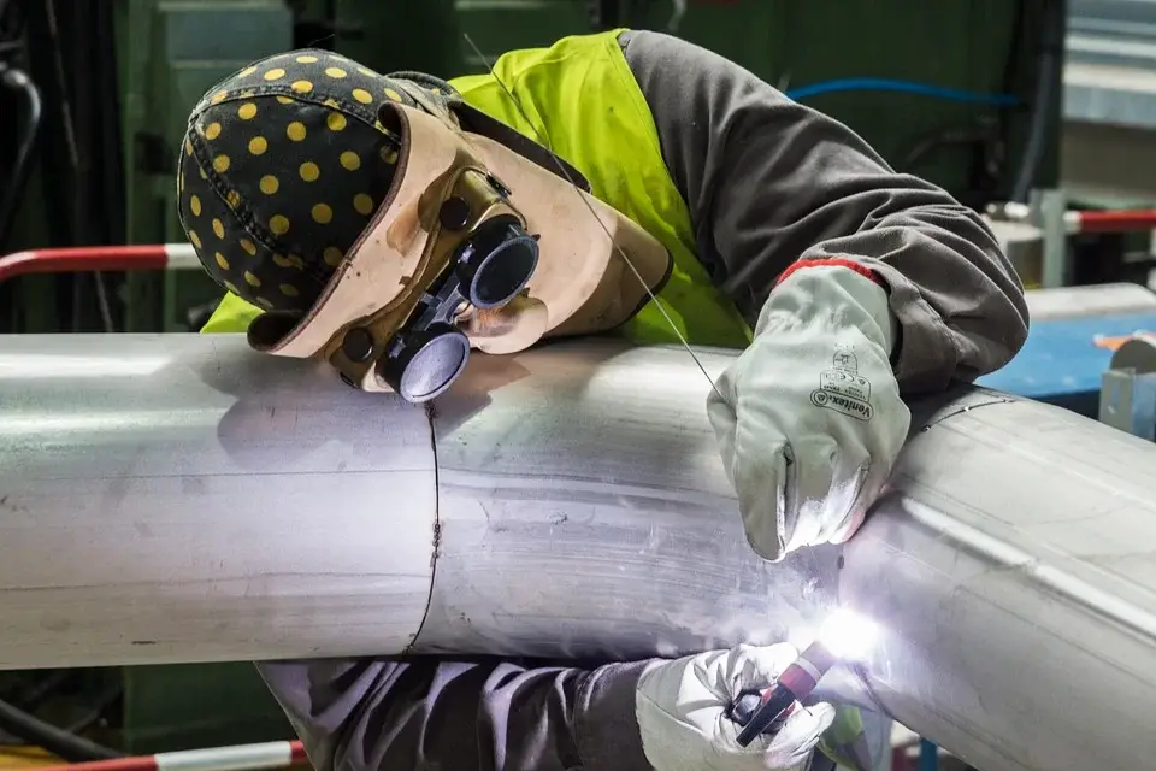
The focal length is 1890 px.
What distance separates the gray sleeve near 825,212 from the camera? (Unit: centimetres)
~152 cm
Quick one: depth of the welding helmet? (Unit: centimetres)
~134 cm
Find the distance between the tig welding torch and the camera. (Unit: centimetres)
~131 cm
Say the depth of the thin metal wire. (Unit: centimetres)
~151 cm
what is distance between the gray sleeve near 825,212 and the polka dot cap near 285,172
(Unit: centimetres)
~44 cm
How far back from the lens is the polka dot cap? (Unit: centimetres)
~137 cm
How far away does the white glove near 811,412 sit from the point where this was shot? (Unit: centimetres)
~127 cm
